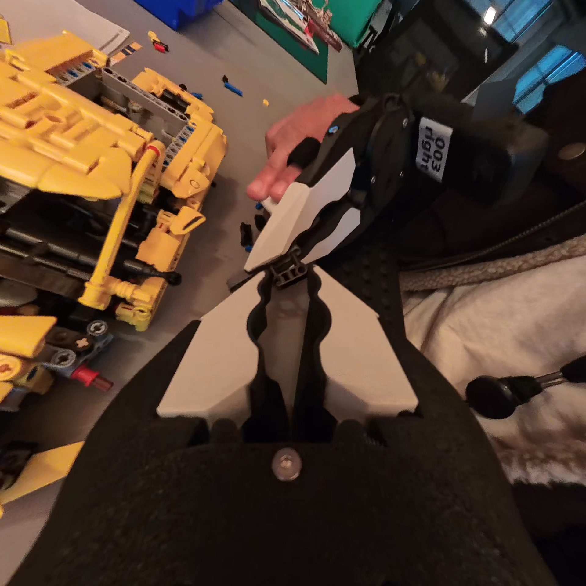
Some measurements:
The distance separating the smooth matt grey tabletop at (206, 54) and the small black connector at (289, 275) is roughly 387 millimetres.
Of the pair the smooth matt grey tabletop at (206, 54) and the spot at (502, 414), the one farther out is the smooth matt grey tabletop at (206, 54).
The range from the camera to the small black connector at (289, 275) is 150 millimetres.
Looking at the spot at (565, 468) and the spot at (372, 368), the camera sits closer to the spot at (372, 368).
